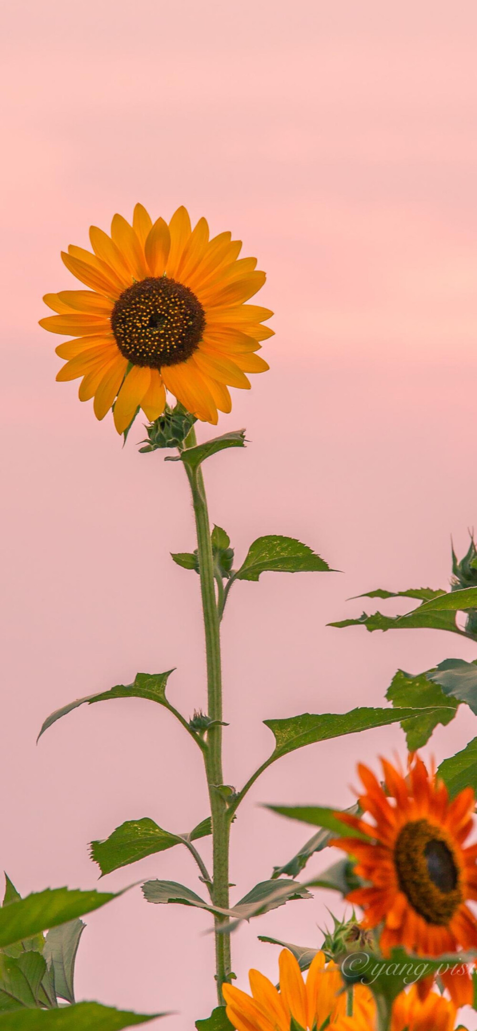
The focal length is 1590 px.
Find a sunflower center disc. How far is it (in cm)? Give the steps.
Position in the image: (428, 871)
Edge pixels: (413, 821), (444, 925)
Size in the image = √((444 - 413)² + (925 - 821)²) = 109 px
Physical size ≈ 4.6 cm
Depth = focal length · physical size / size in the image = 1590 · 4.6 / 109 = 67.1 cm
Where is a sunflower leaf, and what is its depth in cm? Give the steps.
Position in the image: (119, 691)
Edge pixels: (45, 721), (172, 671)
Size in the image = √((172 - 45)² + (721 - 671)²) = 136 px
Physical size ≈ 9.6 cm
Depth = focal length · physical size / size in the image = 1590 · 9.6 / 136 = 112.2 cm
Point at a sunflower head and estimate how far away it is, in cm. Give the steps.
Position in the image: (160, 318)
Edge pixels: (45, 328), (267, 309)
Size in the image = √((267 - 45)² + (328 - 309)²) = 223 px
Physical size ≈ 15.4 cm
Depth = focal length · physical size / size in the image = 1590 · 15.4 / 223 = 109.8 cm
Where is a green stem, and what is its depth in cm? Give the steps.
Position in the image: (218, 717)
Edge pixels: (193, 432), (222, 1001)
Size in the image = √((222 - 193)² + (1001 - 432)²) = 570 px
Physical size ≈ 38.8 cm
Depth = focal length · physical size / size in the image = 1590 · 38.8 / 570 = 108.2 cm
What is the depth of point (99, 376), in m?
1.103
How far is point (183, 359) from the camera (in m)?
1.098
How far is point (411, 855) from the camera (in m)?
0.671
